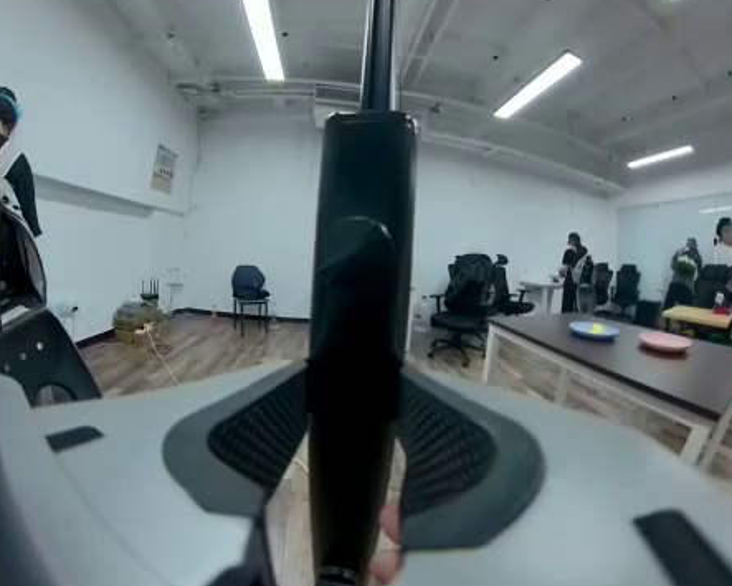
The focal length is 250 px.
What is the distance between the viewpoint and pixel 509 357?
265.0cm

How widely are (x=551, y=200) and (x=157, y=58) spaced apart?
242.39 inches

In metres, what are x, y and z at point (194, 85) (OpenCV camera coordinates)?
(-2.185, -2.505, 2.044)

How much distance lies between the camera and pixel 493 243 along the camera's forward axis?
362.5cm

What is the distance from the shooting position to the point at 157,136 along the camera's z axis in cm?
199.2

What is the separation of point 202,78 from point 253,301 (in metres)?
2.782

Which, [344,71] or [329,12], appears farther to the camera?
[344,71]

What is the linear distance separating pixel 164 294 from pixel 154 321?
26.68 inches

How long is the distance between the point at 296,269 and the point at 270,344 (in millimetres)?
1154

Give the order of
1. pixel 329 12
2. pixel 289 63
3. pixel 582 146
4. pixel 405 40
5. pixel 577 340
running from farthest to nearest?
pixel 582 146, pixel 289 63, pixel 405 40, pixel 329 12, pixel 577 340

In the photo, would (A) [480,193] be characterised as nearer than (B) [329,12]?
No

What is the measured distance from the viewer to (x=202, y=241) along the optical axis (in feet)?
10.244

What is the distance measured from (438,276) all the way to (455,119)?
237.6 cm

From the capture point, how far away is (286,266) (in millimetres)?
3393

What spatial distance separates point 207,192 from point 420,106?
127.80 inches

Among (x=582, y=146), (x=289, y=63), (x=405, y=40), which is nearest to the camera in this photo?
(x=405, y=40)

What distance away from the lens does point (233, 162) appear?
2.993 metres

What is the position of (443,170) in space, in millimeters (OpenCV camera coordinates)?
(1183, -1787, 3338)

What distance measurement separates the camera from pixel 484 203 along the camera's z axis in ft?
11.511

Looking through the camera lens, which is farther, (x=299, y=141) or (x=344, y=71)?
(x=299, y=141)

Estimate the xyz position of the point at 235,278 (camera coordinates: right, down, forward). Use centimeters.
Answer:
(-166.0, -14.7, 296.9)

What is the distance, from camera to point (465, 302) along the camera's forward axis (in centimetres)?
277.5

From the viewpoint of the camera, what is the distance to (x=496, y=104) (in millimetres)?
2851
